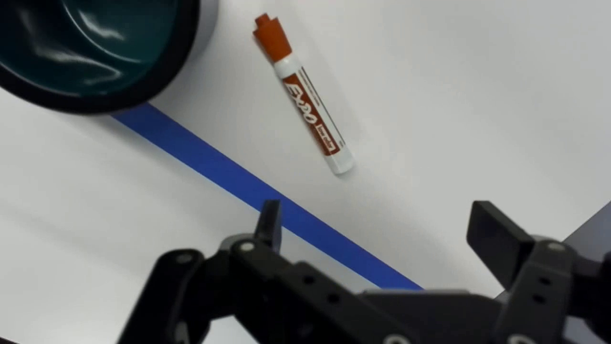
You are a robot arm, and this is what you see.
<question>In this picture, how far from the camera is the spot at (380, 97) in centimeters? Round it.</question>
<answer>about 26 centimetres</answer>
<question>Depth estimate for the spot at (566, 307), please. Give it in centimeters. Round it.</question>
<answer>about 8 centimetres</answer>
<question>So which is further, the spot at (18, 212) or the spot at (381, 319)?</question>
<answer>the spot at (18, 212)</answer>
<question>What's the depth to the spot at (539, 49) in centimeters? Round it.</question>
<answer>about 25 centimetres</answer>
